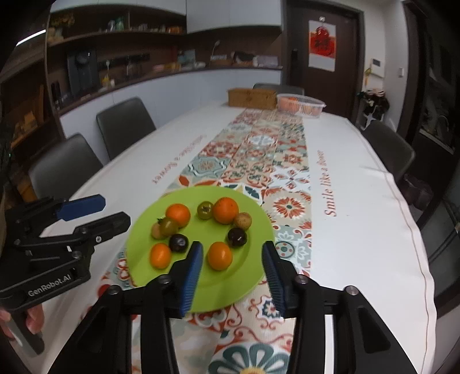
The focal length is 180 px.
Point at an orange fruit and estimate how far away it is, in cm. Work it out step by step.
Pixel: (220, 255)
Endpoints: (219, 241), (219, 271)
Size in the image = 271 − 241 = 30 px
True size ≈ 3.8 cm
Distance from the camera = focal length × true size / size in the image = 180 × 3.8 / 30 = 22.8 cm
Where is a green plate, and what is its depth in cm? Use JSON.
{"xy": [253, 224], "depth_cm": 26.1}
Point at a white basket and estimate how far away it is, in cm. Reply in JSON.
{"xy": [301, 106], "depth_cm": 74.0}
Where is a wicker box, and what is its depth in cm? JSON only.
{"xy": [252, 98], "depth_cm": 81.7}
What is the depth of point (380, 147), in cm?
47.7
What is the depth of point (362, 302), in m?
0.054
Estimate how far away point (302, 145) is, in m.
0.502
